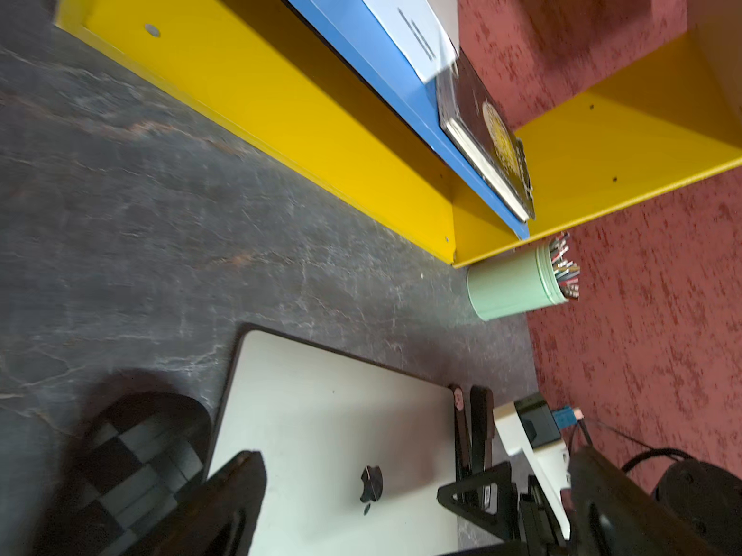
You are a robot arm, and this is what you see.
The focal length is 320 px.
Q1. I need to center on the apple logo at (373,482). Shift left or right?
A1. The answer is left.

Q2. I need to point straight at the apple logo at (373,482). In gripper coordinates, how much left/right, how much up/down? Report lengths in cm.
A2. Move 4.2cm to the left and 21.6cm down.

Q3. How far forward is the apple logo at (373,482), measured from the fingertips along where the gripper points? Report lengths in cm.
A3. It's 13.4cm.

